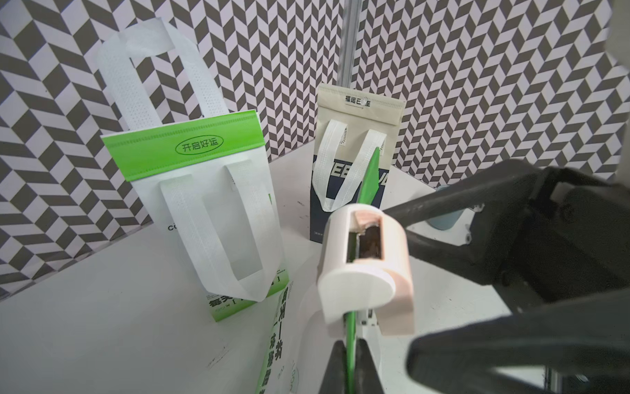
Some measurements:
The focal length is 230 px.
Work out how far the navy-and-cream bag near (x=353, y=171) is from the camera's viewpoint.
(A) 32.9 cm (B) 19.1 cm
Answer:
(A)
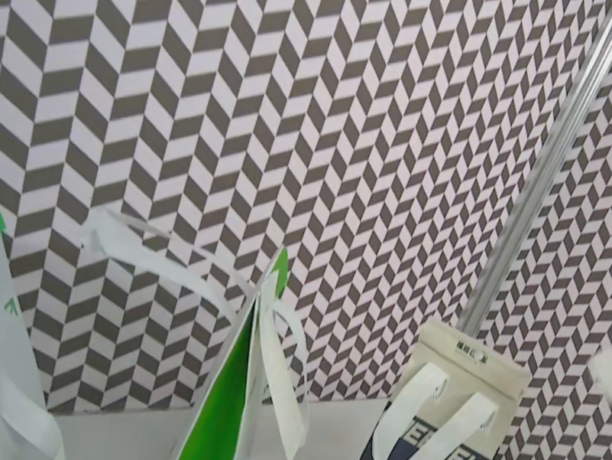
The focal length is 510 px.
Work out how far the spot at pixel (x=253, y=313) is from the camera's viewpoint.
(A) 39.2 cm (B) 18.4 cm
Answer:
(A)
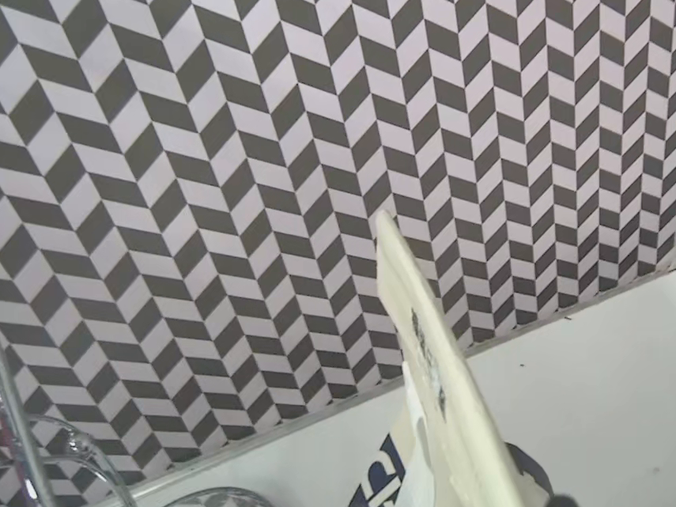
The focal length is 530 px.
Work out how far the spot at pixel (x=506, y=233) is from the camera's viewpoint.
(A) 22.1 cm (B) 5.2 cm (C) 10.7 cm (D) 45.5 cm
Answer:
(D)
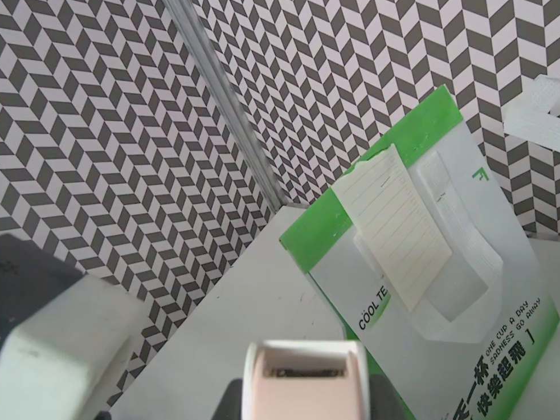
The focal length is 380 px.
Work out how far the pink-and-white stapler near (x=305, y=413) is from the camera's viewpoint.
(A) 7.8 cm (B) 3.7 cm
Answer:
(A)
